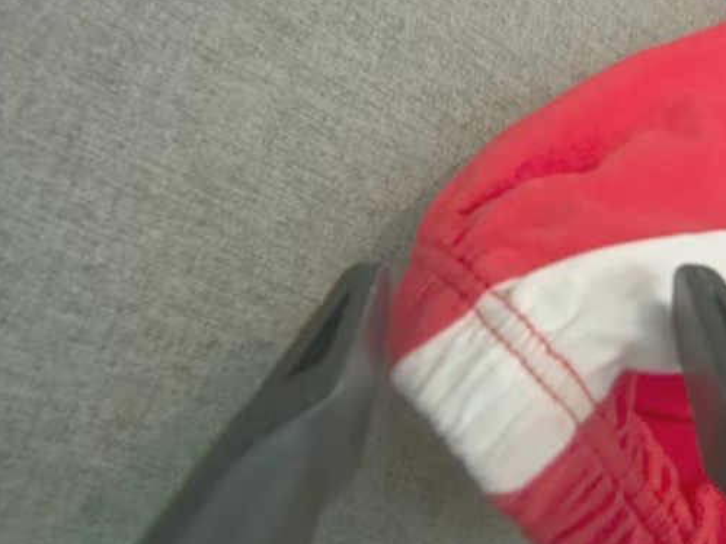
Question: Compared with the surface at <73, 524>, is the surface at <312, 127> farther from the camera?
Answer: yes

Question: what depth is the surface at <280, 213> at
In mm, please. Roughly is fine.
Answer: 133

Question: Estimate depth: the surface at <51, 458>. In mm, please. Roughly is fine.
Answer: 115

Question: How far is the surface at <89, 272> from where the picture was taken (mm)? Roughly is fine.
Answer: 120

Question: Tell me how far into the scene the surface at <619, 501> sits, measured from the camera. In mm, please. Roughly is fine.
Answer: 103

Question: Give the depth of the surface at <41, 109> relative to the camera. In mm, please. Roughly is fine.
Answer: 120

